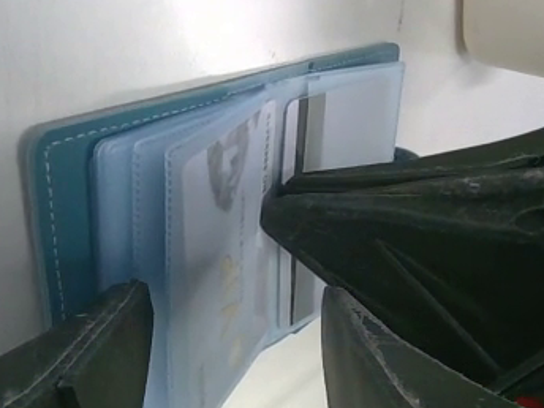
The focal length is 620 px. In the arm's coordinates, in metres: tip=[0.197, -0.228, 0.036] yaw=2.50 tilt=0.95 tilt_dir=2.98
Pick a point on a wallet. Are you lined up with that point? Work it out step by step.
Wallet: at (147, 192)
Going straight down, the gripper lands at: (174, 258)
Error right in the picture ≈ -0.006 m
Error up in the picture ≈ 0.021 m
Picture right, in the arm's axes = (cos(yaw), sin(yaw)) = (cos(2.50), sin(2.50)) = (-0.801, 0.598)
Picture up, in the arm's axes = (-sin(yaw), cos(yaw)) = (-0.598, -0.801)
Move = error right * picture right + error up * picture up = -0.006 * (-0.801, 0.598) + 0.021 * (-0.598, -0.801) = (-0.008, -0.020) m
Goal = tip + move = (0.197, -0.228) + (-0.008, -0.020) = (0.189, -0.248) m
Length of the move = sqrt((-0.008)^2 + (-0.020)^2) = 0.022 m
Lined up (within 0.02 m)? 0.022 >= 0.02, so no
